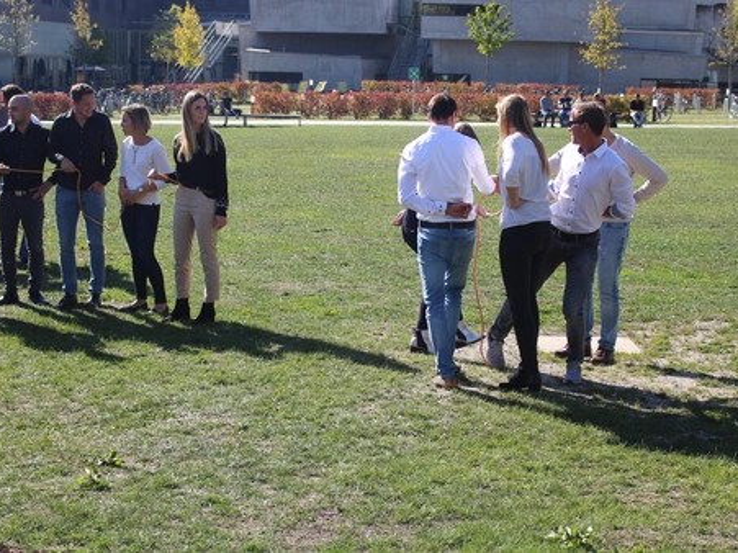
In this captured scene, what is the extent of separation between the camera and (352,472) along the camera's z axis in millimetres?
5860

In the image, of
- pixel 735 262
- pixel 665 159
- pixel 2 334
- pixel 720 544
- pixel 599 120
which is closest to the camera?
pixel 720 544

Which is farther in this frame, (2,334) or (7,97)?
(7,97)

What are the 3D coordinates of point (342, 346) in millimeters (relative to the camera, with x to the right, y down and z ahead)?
(-205, 546, 8657)

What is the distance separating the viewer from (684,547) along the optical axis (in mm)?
4949

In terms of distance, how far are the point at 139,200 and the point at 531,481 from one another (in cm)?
503

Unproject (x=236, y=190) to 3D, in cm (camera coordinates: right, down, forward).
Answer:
(-231, -150, 1925)

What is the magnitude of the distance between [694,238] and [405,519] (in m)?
10.1

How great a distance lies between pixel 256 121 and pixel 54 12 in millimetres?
38592

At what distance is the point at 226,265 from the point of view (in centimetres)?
1208

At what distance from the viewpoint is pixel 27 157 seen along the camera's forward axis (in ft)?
32.2

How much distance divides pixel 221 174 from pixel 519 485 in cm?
435

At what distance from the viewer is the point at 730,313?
394 inches

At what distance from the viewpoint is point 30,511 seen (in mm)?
5341

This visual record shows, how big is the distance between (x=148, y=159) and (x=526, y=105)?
3721 millimetres

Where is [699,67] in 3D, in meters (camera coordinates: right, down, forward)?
(22.67, -14.31, 75.00)

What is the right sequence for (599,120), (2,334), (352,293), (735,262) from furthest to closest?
(735,262) → (352,293) → (2,334) → (599,120)

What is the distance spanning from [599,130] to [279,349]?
9.70 feet

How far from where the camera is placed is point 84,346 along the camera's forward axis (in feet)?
28.2

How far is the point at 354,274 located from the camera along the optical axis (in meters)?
11.7

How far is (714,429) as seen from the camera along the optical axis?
21.9 ft

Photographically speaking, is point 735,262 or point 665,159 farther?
point 665,159

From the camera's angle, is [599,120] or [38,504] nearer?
[38,504]
